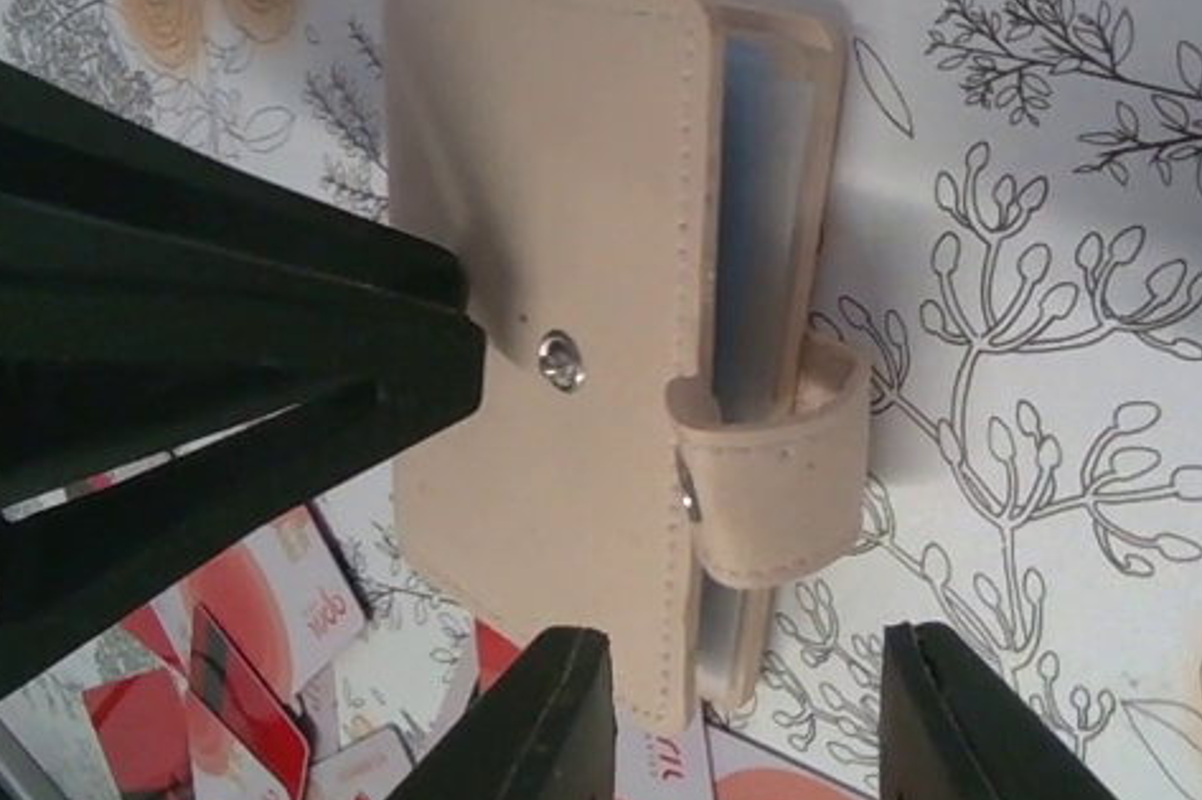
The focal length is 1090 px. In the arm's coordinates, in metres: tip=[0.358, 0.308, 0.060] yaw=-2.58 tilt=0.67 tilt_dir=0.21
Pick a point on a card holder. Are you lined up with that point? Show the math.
Card holder: at (611, 113)
Where the gripper would land if lowered straight down: (1017, 490)
Error right in the image ≈ -0.044 m
Error up in the image ≈ 0.046 m
Image right, in the arm's axes = (cos(yaw), sin(yaw)) = (cos(-2.58), sin(-2.58)) = (-0.846, -0.533)
Image up, in the arm's axes = (-sin(yaw), cos(yaw)) = (0.533, -0.846)
Move = error right × image right + error up × image up = -0.044 × (-0.846, -0.533) + 0.046 × (0.533, -0.846) = (0.062, -0.015) m
Goal = tip + move = (0.358, 0.308) + (0.062, -0.015) = (0.420, 0.293) m
Length of the move = √(0.062² + (-0.015)²) = 0.064 m
Lined up (within 0.02 m)? 0.064 ≥ 0.02, so no
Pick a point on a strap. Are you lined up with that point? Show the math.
Strap: at (776, 473)
Where the gripper would land if lowered straight down: (1017, 490)
Error right in the image ≈ -0.022 m
Error up in the image ≈ 0.003 m
Image right, in the arm's axes = (cos(yaw), sin(yaw)) = (cos(-2.58), sin(-2.58)) = (-0.846, -0.533)
Image up, in the arm's axes = (-sin(yaw), cos(yaw)) = (0.533, -0.846)
Move = error right × image right + error up × image up = -0.022 × (-0.846, -0.533) + 0.003 × (0.533, -0.846) = (0.020, 0.009) m
Goal = tip + move = (0.358, 0.308) + (0.020, 0.009) = (0.378, 0.317) m
Length of the move = √(0.020² + 0.009²) = 0.022 m
Lined up (within 0.02 m)? 0.022 ≥ 0.02, so no
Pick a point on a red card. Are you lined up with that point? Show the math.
Red card: at (229, 689)
Where the gripper would land if lowered straight down: (1017, 490)
Error right in the image ≈ -0.214 m
Error up in the image ≈ -0.109 m
Image right, in the arm's axes = (cos(yaw), sin(yaw)) = (cos(-2.58), sin(-2.58)) = (-0.846, -0.533)
Image up, in the arm's axes = (-sin(yaw), cos(yaw)) = (0.533, -0.846)
Move = error right × image right + error up × image up = -0.214 × (-0.846, -0.533) + (-0.109) × (0.533, -0.846) = (0.123, 0.206) m
Goal = tip + move = (0.358, 0.308) + (0.123, 0.206) = (0.481, 0.514) m
Length of the move = √(0.123² + 0.206²) = 0.240 m
Lined up (within 0.02 m)? 0.240 ≥ 0.02, so no
